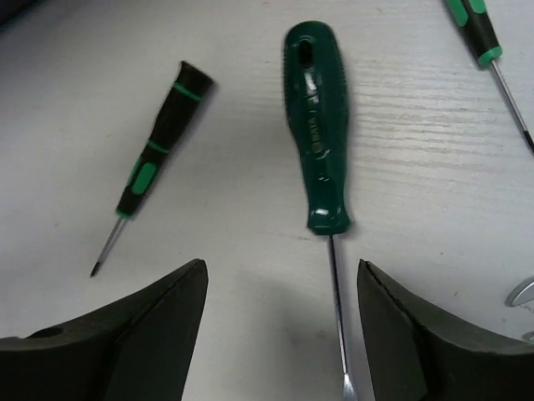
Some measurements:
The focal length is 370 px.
If an object at the centre and the small screwdriver seen at (157, 149) were listed from left to right, would the small screwdriver seen at (157, 149) be listed before or after the centre object? before
Annotating this image, I draw a line starting at the small screwdriver seen at (157, 149) and ending at the gripper. Does it head right or left? right
Would a left-to-right scan of this photo reach the stout screwdriver seen at (318, 140) before the thin screwdriver seen at (483, 37)? yes
From the camera's angle, does the thin screwdriver seen at (483, 37) head right if it's pushed at the stout screwdriver seen at (318, 140)? no
